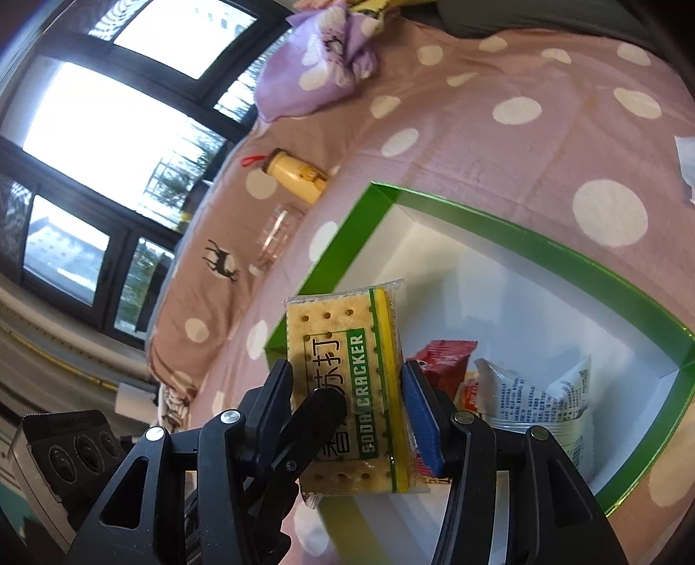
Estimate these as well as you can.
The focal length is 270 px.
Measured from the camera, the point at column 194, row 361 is 637 millimetres away.
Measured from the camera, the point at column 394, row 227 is 256 millimetres away.
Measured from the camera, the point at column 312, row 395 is 104 millimetres away.
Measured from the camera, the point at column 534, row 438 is 58 millimetres away.
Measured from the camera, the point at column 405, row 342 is 223 millimetres away.
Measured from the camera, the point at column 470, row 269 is 200 millimetres away.
